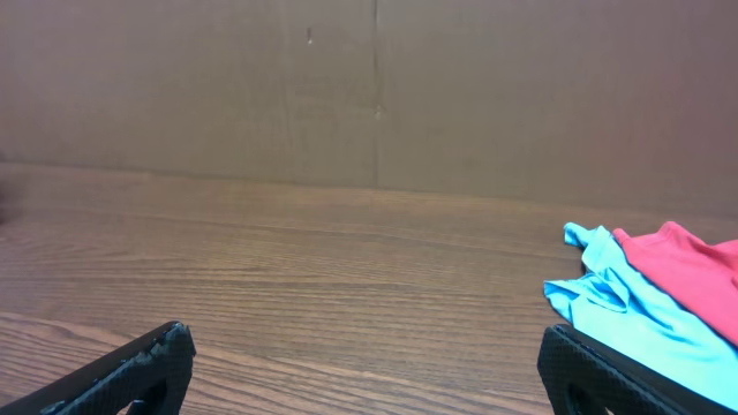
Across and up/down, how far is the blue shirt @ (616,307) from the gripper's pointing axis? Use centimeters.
right: 24.1 cm; down: 16.7 cm
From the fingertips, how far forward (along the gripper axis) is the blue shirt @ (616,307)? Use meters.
0.216 m
